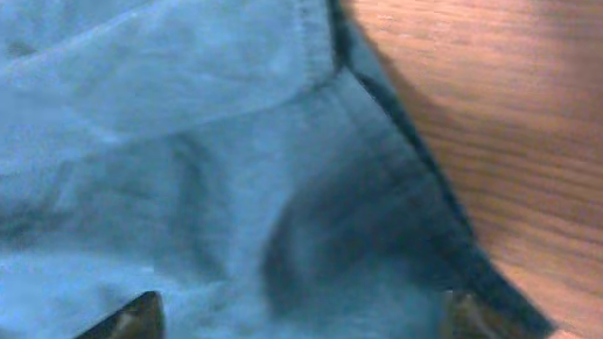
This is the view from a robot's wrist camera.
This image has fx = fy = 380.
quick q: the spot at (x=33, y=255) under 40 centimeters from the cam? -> yes
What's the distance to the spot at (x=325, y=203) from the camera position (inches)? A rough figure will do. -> Depth: 7 inches.
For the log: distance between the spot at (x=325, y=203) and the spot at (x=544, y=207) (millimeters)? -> Around 88 millimeters.
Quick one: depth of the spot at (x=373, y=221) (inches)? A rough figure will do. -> The spot at (x=373, y=221) sits about 6 inches away.
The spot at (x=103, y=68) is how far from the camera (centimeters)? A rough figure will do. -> Somewhere near 20 centimeters.
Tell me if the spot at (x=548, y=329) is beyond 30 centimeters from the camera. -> no
